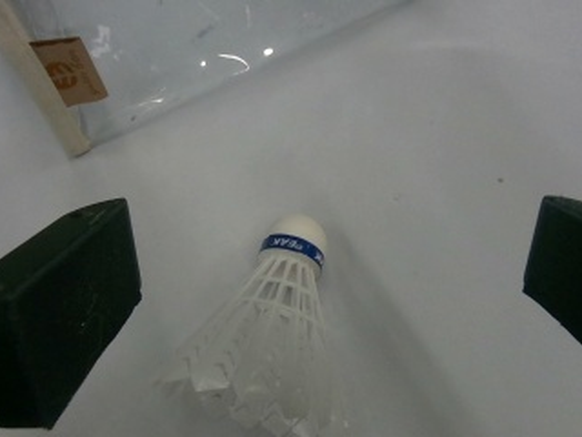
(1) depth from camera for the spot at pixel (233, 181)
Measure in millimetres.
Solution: 187 mm
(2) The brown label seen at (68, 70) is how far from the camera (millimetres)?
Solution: 160 mm
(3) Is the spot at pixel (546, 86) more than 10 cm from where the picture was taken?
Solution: yes
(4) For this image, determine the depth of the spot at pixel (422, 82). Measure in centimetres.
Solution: 20.0 cm
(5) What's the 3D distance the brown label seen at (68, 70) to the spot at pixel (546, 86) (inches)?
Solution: 8.7 in
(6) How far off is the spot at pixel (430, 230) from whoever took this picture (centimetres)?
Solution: 17.4 cm
